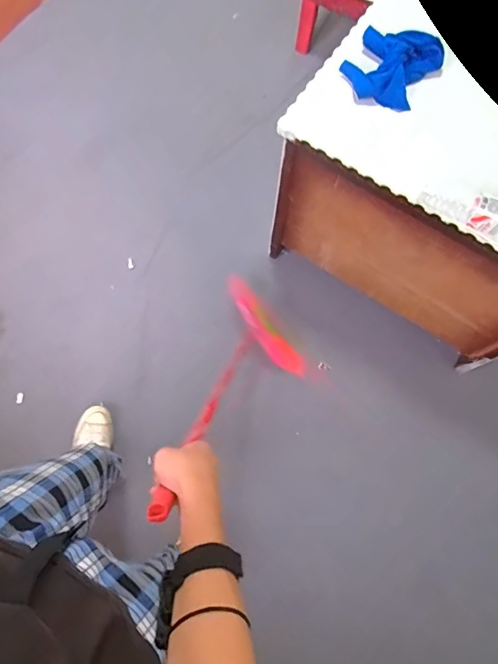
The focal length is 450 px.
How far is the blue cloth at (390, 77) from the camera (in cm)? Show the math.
Edge pixels: (339, 69), (441, 69)
Physical size ≈ 22.8 cm
Apparent size = 441 - 339 = 102 px
Depth = focal length * physical size / apparent size = 450 * 22.8 / 102 = 100.6 cm
